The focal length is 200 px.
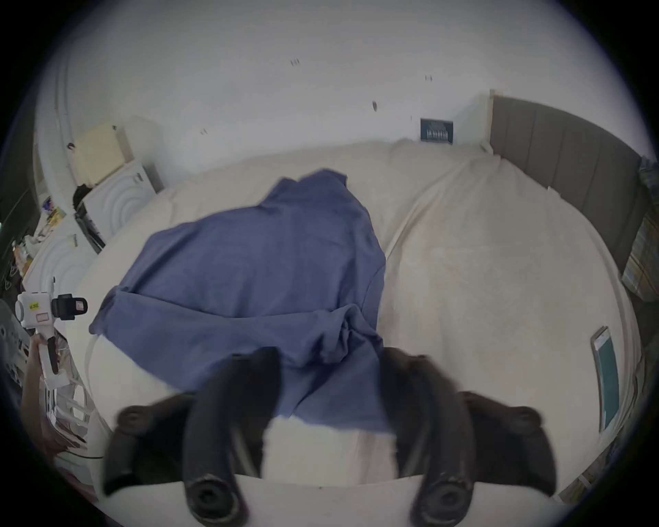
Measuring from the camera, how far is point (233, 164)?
0.873 m

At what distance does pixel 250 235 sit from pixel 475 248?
1.162 ft

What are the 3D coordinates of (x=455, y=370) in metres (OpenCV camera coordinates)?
(0.118, 0.100, 0.139)

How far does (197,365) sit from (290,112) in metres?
1.051

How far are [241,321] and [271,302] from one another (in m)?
0.040

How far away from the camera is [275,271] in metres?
0.246

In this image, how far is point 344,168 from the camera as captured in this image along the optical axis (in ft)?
1.647

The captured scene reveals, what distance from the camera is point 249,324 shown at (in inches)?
7.38

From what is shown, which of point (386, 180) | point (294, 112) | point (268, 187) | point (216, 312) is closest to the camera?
point (216, 312)

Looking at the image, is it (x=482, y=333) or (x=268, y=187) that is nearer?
(x=482, y=333)

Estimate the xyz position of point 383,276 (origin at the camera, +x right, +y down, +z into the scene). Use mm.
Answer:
(62, 14, 217)

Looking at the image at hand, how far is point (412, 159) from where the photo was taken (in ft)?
1.669

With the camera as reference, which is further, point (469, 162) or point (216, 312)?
point (469, 162)

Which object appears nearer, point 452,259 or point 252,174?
point 452,259

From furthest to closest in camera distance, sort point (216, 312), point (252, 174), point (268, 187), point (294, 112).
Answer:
point (294, 112) → point (252, 174) → point (268, 187) → point (216, 312)

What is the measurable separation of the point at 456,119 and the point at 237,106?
112.5 cm

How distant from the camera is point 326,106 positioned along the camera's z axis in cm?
73.1

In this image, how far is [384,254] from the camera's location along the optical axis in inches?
9.80

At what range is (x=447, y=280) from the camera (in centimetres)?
20.6

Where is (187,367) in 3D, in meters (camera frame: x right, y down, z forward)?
(-0.164, 0.120, 0.166)

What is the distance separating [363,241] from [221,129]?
3.796ft

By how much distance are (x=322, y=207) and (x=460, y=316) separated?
0.847 ft

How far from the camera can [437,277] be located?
0.212m
